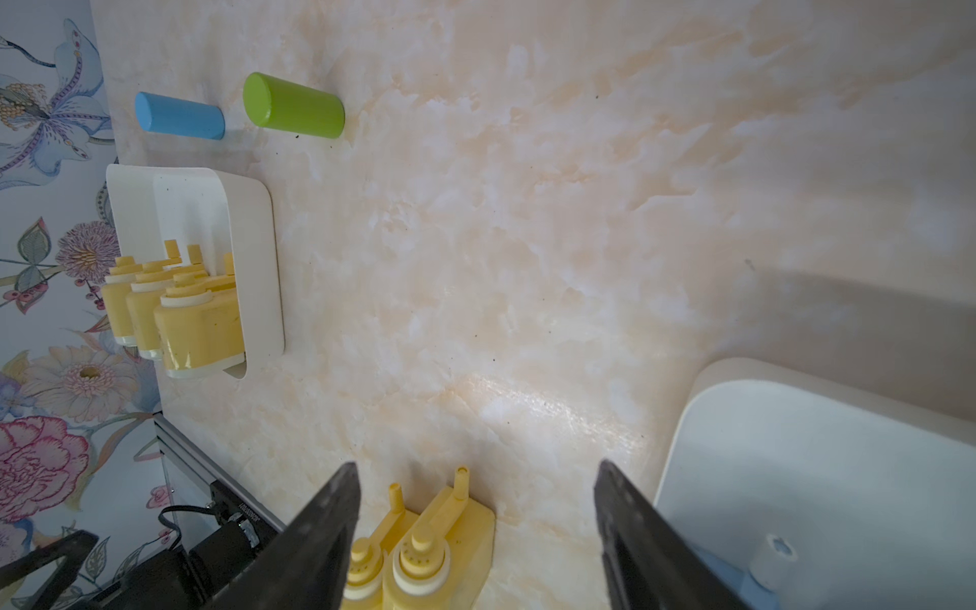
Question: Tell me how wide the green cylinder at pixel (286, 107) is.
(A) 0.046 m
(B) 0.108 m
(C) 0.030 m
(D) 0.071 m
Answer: (C)

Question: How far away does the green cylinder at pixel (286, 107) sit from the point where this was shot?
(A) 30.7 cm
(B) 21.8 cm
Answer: (B)

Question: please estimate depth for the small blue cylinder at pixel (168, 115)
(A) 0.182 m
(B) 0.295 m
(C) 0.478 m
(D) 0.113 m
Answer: (B)

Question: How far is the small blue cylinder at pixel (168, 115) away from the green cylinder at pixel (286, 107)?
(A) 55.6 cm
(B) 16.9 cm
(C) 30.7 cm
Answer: (B)

